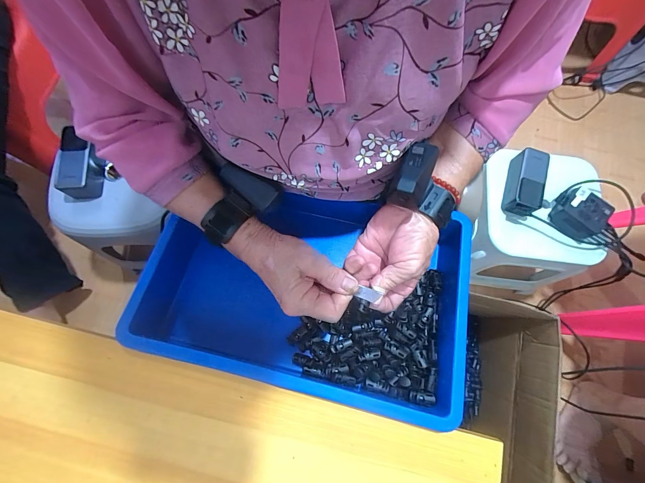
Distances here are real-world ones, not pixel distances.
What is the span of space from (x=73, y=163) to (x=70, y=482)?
1.656 feet

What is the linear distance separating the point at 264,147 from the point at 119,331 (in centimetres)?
24.4

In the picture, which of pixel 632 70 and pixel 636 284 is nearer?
pixel 636 284

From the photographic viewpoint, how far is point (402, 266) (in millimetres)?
304

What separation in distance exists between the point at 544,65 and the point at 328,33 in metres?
0.229

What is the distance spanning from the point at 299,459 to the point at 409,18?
388mm

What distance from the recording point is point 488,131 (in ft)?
1.017

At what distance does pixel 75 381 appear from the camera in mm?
306

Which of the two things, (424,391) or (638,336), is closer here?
(424,391)

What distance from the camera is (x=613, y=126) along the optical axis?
104.1 cm

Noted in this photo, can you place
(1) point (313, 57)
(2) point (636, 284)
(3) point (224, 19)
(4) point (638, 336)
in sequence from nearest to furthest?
(3) point (224, 19) < (1) point (313, 57) < (4) point (638, 336) < (2) point (636, 284)

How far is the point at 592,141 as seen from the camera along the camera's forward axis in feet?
3.337

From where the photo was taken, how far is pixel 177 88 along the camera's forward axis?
0.261 meters

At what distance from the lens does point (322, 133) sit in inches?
11.07

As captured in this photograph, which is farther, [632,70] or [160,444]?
[632,70]

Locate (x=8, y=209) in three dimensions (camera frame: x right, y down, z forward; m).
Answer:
(-0.678, -0.069, 0.643)

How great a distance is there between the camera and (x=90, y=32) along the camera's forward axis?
0.706 ft

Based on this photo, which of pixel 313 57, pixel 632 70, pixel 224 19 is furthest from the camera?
pixel 632 70

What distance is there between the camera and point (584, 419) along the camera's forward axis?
732 millimetres

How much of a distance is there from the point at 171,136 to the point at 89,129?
7.7 centimetres

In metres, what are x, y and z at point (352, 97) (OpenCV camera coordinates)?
(0.024, -0.119, 0.244)

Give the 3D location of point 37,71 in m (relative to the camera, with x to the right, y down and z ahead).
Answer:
(-0.681, -0.406, 0.711)

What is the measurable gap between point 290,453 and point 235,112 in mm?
327
